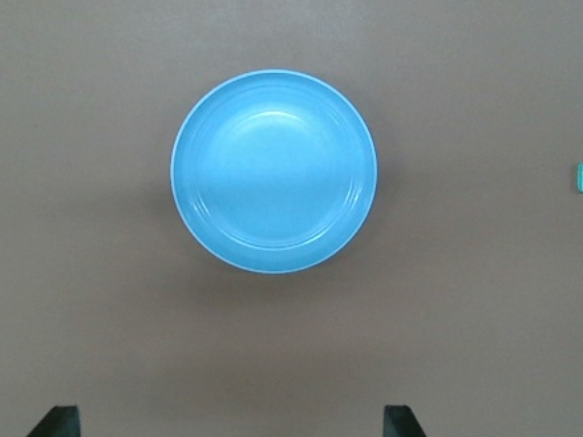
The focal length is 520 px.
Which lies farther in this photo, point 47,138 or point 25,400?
point 25,400

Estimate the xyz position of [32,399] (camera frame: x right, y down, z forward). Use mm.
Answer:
(-291, 203, 560)

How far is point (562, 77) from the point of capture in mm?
509

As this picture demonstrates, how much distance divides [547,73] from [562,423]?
15.51 inches

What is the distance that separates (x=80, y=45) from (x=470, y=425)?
1.915ft

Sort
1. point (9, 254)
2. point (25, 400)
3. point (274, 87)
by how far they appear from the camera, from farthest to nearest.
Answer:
point (25, 400) > point (9, 254) > point (274, 87)

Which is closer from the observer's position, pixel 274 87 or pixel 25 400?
pixel 274 87

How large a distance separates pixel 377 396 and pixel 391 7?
40.9 centimetres

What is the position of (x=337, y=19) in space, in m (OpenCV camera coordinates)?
(0.043, -0.186, 0.484)

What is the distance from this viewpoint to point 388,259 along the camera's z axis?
544 millimetres

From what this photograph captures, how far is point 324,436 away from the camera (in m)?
0.592

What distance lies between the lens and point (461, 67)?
0.501m

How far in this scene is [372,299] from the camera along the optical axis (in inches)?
21.78

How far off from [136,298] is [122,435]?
17.1 cm

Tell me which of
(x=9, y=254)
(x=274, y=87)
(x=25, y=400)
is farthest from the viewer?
(x=25, y=400)

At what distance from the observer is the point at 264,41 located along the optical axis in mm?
484

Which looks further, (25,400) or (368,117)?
(25,400)

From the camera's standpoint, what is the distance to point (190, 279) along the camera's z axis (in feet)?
1.761

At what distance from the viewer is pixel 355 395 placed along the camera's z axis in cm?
58.0

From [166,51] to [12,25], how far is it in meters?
0.145

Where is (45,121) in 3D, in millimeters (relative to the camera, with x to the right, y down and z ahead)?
(-240, -95, 489)

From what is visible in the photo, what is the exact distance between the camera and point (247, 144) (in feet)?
1.642

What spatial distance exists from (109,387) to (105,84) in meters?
0.327
